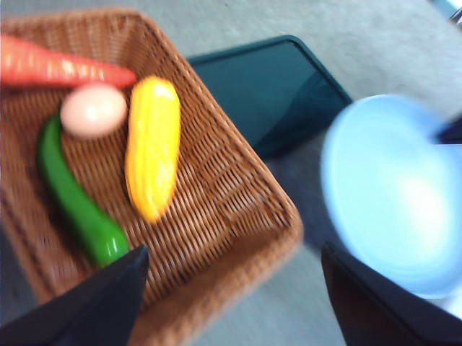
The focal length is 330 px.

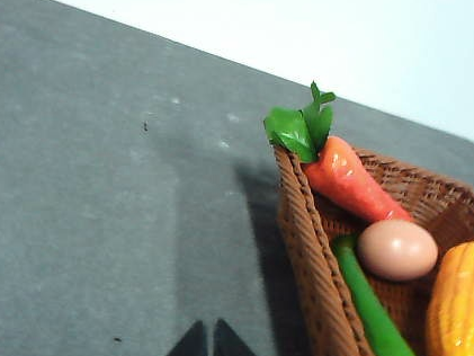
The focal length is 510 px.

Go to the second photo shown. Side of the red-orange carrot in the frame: right.
